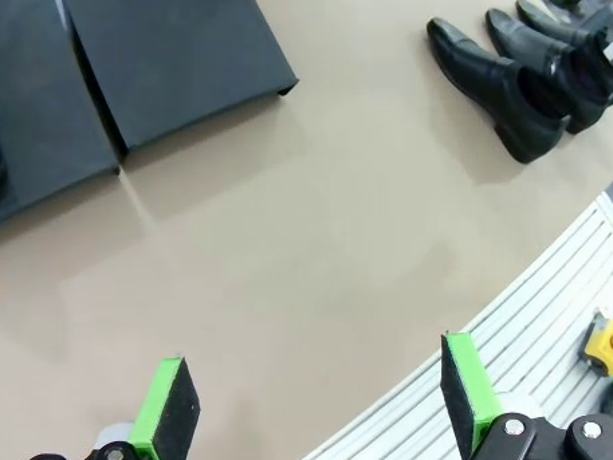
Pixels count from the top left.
Measured from the camera, the farther of the tabletop at (322, 230) and the yellow emergency-stop button at (604, 345) is the yellow emergency-stop button.
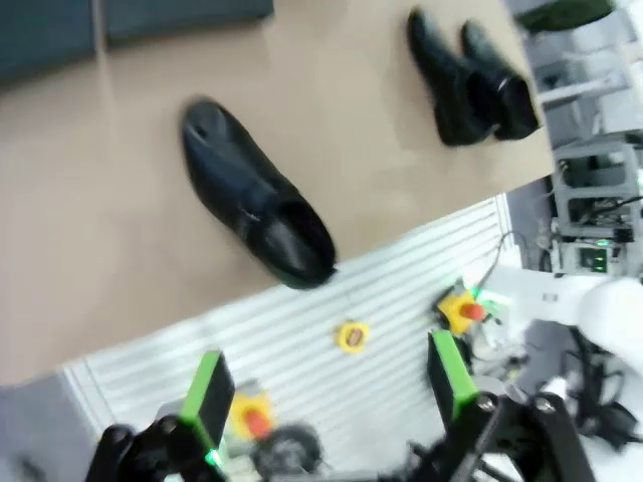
Measured from the camera, the farther of the lone shoe at (256, 211) and the surface at (374, 386) is the surface at (374, 386).
